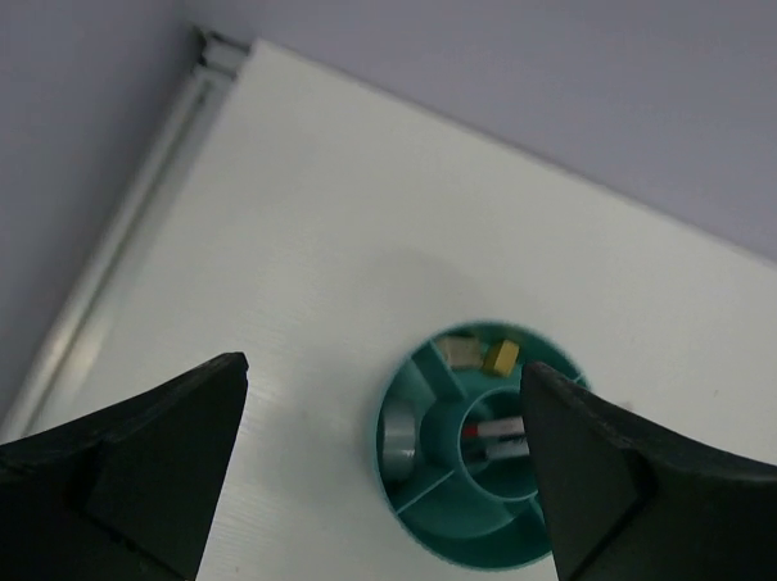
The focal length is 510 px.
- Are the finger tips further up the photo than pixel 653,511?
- yes
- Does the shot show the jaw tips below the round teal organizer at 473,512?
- no
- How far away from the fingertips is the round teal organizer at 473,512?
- 251 mm
